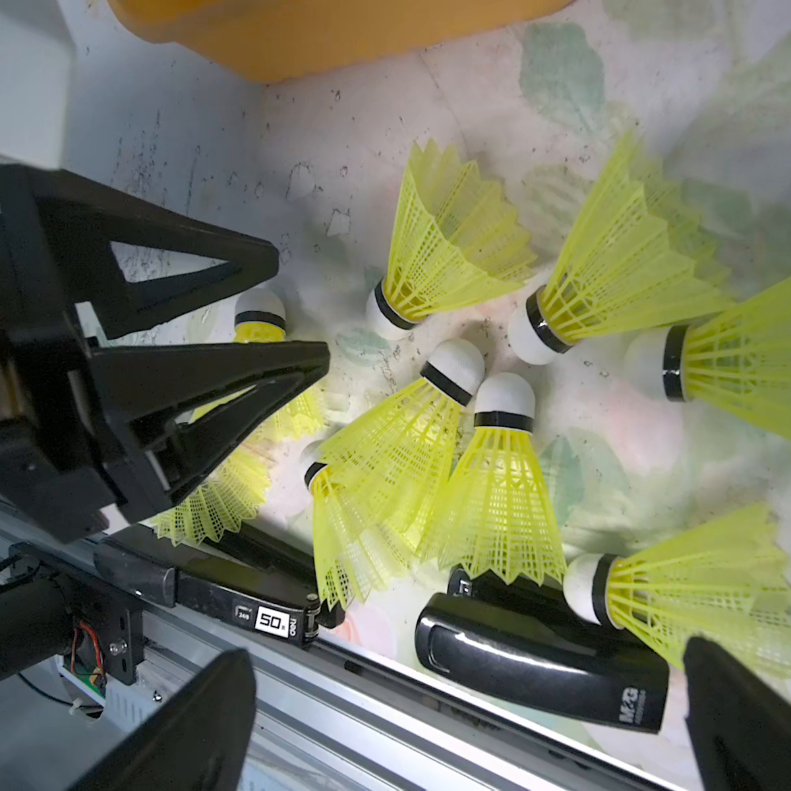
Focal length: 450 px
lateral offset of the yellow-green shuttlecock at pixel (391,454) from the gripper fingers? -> left: 1.2 inches
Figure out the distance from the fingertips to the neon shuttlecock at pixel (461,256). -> 5.5 inches
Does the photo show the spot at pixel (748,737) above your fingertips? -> no
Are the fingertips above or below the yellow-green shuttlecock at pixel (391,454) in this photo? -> below
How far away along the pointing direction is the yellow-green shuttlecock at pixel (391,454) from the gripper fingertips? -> 4.2 inches
